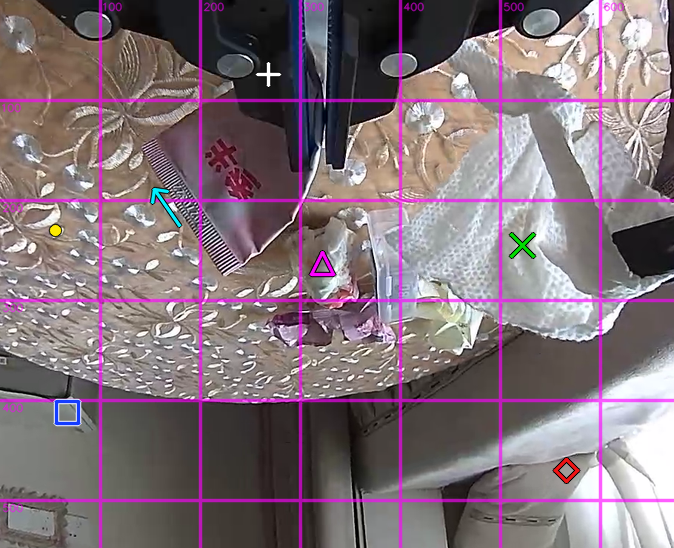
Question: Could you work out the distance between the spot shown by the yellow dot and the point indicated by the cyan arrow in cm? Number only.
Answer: 10.4

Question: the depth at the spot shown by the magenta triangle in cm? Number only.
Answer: 32.0

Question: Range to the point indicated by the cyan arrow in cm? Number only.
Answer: 29.3

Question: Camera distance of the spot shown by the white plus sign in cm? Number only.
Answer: 8.4

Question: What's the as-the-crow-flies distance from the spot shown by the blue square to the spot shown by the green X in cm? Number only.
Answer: 131.2

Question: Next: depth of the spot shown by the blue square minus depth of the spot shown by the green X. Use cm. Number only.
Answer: 92.9

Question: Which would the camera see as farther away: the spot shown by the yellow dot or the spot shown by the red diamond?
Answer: spot shown by the red diamond

